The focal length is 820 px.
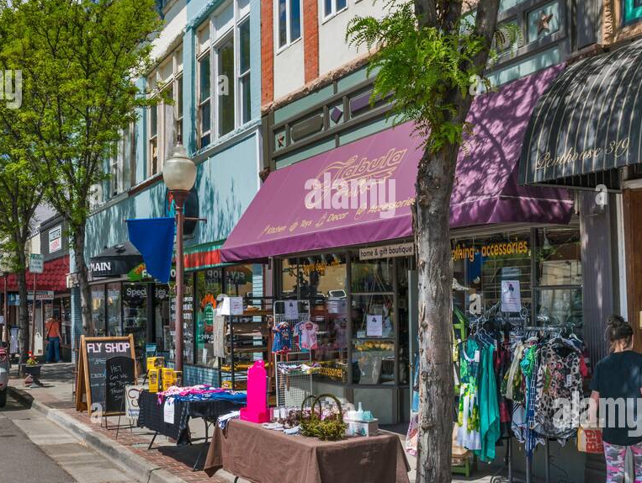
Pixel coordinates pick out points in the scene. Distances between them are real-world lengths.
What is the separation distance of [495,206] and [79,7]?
13.4 m

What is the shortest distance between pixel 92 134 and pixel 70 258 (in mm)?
11999

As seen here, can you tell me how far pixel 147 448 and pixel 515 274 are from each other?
18.3ft

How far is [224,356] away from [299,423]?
20.6 ft

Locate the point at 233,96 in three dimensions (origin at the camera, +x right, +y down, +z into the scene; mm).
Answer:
(-1992, -3317, 18837)

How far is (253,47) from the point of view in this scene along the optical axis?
17.5 m

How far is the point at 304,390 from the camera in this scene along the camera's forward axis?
13.8 m

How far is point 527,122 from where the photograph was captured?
8.55m

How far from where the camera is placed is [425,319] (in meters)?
6.07

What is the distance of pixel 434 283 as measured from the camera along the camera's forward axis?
6047 millimetres

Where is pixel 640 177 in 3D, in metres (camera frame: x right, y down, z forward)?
(3.21, -0.65, 8.13)

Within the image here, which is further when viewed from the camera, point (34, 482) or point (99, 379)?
point (99, 379)

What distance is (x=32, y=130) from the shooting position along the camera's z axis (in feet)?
61.5

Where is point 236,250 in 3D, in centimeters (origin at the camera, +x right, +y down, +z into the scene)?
(-147, 15, 1446)

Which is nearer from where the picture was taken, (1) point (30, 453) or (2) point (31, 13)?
(1) point (30, 453)

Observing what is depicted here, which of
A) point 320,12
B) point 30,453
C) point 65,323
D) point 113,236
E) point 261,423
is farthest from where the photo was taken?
point 65,323

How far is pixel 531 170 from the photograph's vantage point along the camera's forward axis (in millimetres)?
8174

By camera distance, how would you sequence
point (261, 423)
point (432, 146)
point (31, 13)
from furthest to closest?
point (31, 13), point (261, 423), point (432, 146)

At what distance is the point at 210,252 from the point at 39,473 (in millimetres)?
8649

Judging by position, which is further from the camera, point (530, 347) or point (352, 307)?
point (352, 307)

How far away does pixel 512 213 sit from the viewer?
8.29m

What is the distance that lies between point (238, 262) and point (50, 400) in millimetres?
6406

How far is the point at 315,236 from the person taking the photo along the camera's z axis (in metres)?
12.0
